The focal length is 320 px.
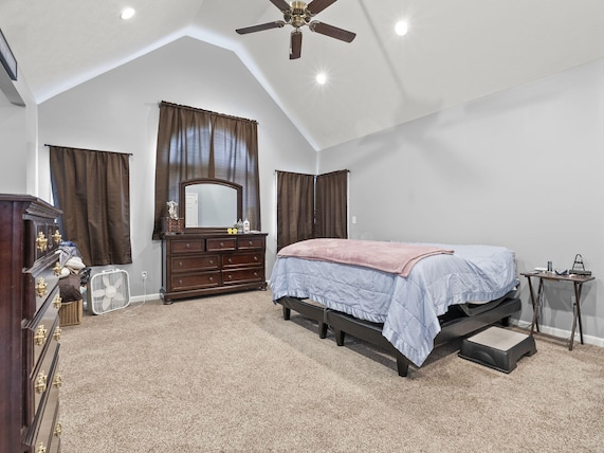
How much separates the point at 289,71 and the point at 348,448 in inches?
210

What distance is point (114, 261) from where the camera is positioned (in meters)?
4.47

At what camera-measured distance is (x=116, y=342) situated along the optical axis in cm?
308

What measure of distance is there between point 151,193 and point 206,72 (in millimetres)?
2216

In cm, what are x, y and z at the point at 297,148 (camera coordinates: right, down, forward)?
(-8, -157, 643)

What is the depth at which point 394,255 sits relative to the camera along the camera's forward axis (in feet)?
8.53

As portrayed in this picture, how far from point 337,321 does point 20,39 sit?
11.7ft

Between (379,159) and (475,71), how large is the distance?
1.93 metres

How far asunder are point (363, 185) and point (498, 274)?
299 centimetres

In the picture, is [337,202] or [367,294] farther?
[337,202]

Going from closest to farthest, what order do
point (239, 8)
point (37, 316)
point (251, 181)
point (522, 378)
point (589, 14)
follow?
point (37, 316)
point (522, 378)
point (589, 14)
point (239, 8)
point (251, 181)

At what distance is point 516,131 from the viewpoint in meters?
3.59

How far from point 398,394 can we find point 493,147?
3.13 metres

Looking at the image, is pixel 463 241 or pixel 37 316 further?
pixel 463 241

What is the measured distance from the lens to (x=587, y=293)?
3.06 meters

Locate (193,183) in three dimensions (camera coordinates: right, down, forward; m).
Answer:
(-1.74, -0.69, 5.12)

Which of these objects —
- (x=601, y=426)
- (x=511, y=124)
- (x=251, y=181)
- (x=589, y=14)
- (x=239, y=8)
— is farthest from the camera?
(x=251, y=181)

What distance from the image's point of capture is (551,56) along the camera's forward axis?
319 centimetres

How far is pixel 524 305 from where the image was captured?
3.55 m

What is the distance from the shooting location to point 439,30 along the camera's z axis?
353 cm

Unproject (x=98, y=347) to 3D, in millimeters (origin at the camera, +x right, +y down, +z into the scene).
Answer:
(-1864, 1112, 2945)

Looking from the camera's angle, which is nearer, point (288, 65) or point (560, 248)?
point (560, 248)

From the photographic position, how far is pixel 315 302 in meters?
3.42
